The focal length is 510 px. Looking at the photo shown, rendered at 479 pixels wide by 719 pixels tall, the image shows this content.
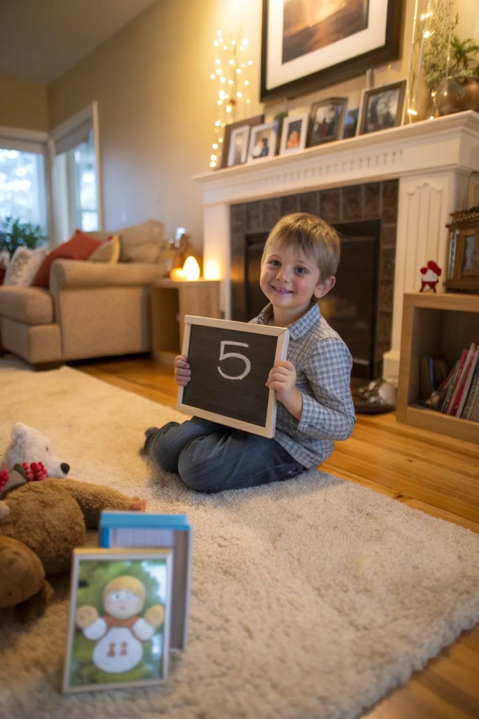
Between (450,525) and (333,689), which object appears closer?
(333,689)

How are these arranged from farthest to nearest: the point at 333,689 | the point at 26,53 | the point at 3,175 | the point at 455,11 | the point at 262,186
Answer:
the point at 3,175
the point at 26,53
the point at 262,186
the point at 455,11
the point at 333,689

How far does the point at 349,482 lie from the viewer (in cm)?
142

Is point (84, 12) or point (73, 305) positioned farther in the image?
point (84, 12)

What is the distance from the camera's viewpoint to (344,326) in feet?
8.58

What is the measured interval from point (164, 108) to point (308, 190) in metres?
2.04

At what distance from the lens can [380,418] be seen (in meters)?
2.07

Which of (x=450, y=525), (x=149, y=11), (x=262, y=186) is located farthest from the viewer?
(x=149, y=11)

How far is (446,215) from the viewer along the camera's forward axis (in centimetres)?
207

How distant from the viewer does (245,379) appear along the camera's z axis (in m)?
1.35

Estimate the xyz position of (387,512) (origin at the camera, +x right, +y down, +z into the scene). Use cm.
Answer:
(36, 37, 124)

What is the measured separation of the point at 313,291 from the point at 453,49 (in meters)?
1.44

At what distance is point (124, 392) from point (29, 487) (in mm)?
1434

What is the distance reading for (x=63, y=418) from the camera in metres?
2.00

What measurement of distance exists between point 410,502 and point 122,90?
4508 millimetres

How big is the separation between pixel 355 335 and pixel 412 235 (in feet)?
1.85

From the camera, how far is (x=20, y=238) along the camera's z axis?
19.3 ft

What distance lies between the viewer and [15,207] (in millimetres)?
6199

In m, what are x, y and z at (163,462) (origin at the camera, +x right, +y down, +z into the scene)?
(-0.22, 0.30, 1.46)

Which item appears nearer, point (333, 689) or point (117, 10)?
point (333, 689)

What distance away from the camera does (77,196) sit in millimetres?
5941

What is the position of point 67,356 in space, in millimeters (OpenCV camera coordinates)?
(-1035, -18, 3066)

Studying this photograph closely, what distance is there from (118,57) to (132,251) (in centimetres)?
227
